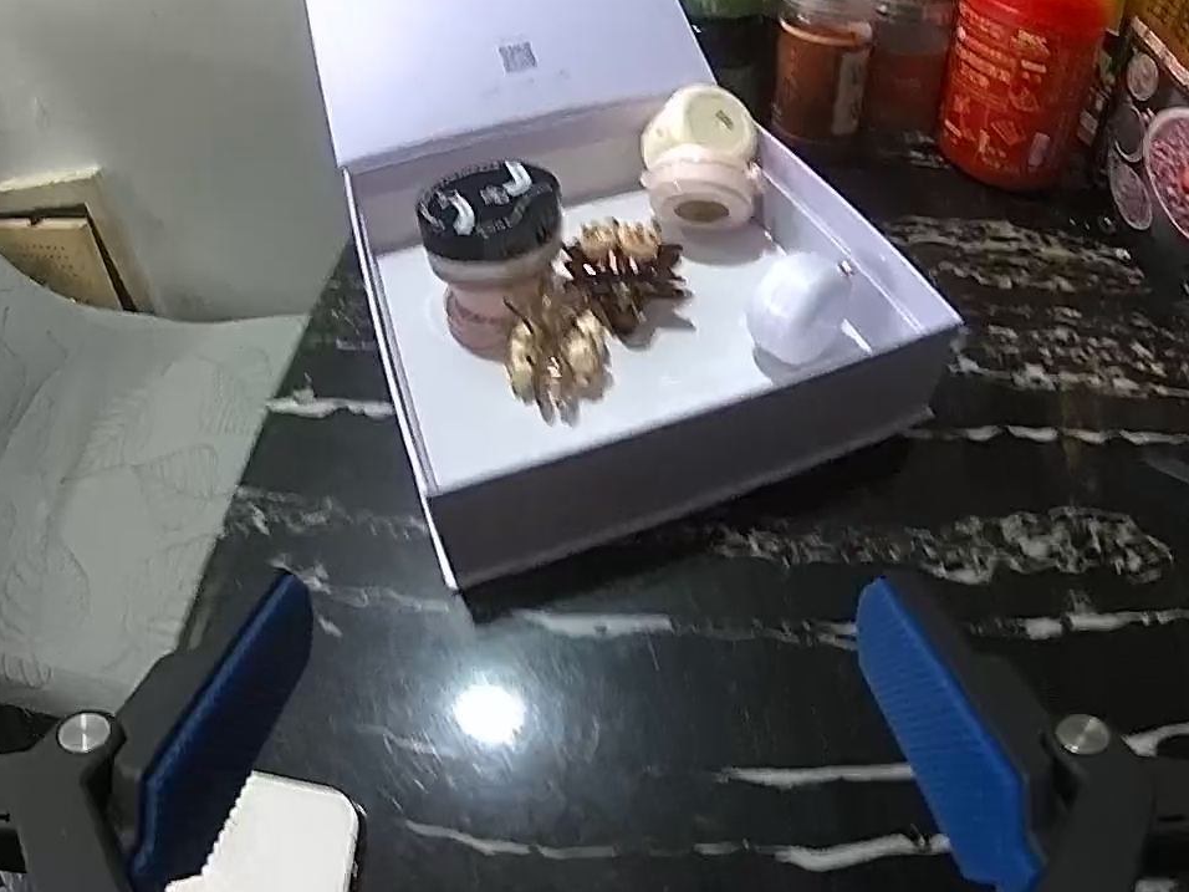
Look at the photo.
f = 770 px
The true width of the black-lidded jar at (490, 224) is 6 centimetres.
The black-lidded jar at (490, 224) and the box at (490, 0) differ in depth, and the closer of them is the black-lidded jar.
